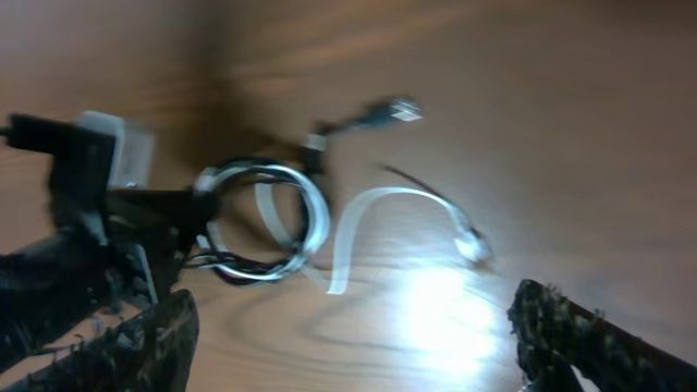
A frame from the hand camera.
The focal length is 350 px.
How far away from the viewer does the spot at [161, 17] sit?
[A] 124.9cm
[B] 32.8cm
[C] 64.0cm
B

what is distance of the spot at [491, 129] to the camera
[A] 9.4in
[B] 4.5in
A

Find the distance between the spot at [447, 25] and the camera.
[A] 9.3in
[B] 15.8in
A

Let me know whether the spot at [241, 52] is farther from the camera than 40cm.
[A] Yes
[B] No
B

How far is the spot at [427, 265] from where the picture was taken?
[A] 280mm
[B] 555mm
A

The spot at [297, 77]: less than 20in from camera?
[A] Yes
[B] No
A

